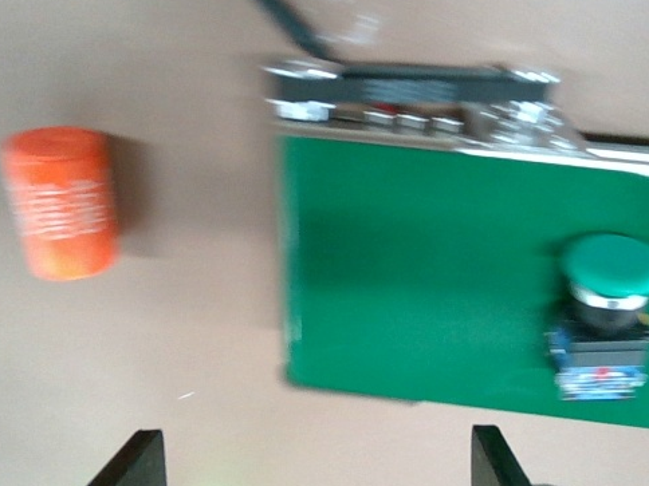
### From the camera's view, the space between the orange cylinder located at [56, 166] and the green-capped button located at [610, 264] lies on which side of the orange cylinder located at [56, 166], right or left?
(A) right
(B) left
(A) right

### The green-capped button located at [610, 264] sits toward which compass direction, west or east, if this photo was taken with the camera level and looking north?
(A) east
(B) west
(A) east

